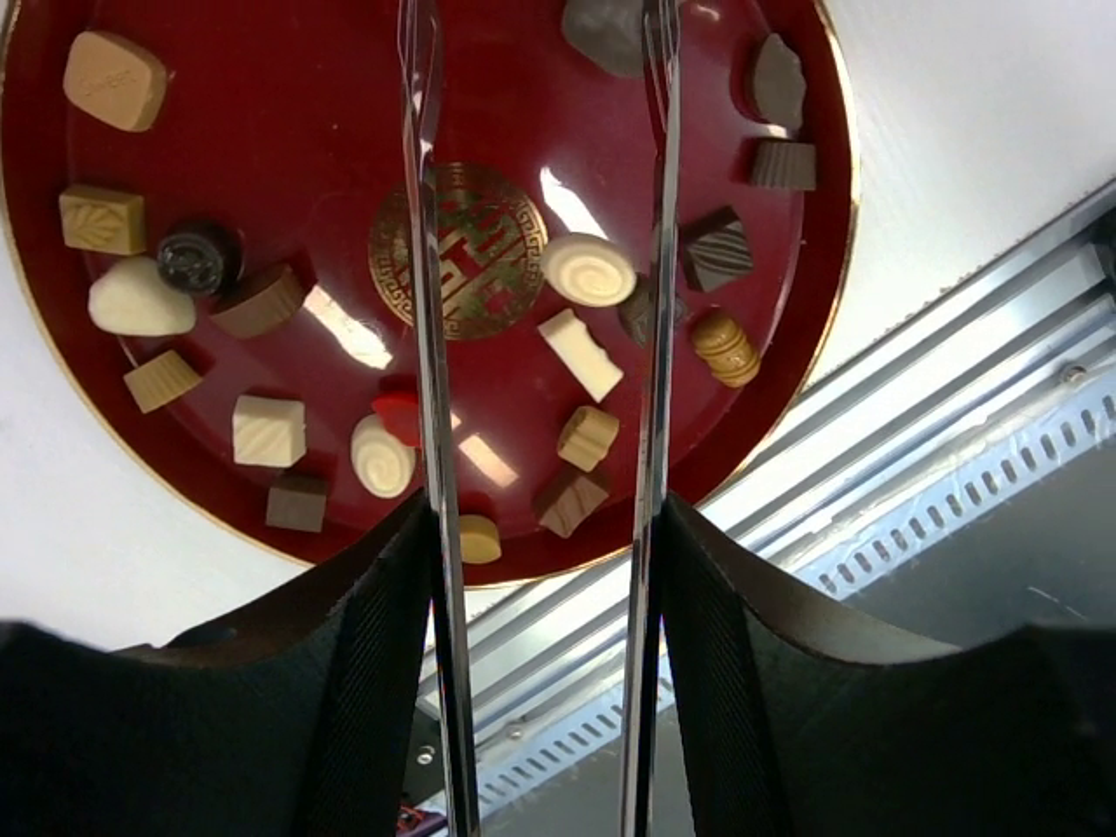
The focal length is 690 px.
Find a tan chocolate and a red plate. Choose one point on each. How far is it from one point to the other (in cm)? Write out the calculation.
Tan chocolate: pixel (114, 79), depth ~ 21.9 cm
Red plate: pixel (272, 140), depth ~ 24.3 cm
Gap across the image ~ 4.3 cm
Depth gap = 24.3 - 21.9 = 2.4 cm
Straight-line distance = sqrt(gap across the image**2 + depth gap**2) = sqrt(4.3**2 + 2.4**2) = 4.9 cm
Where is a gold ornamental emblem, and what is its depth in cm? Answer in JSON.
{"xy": [490, 225], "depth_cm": 26.4}
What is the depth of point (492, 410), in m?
0.302
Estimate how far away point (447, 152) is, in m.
0.251
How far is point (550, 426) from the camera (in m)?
0.309
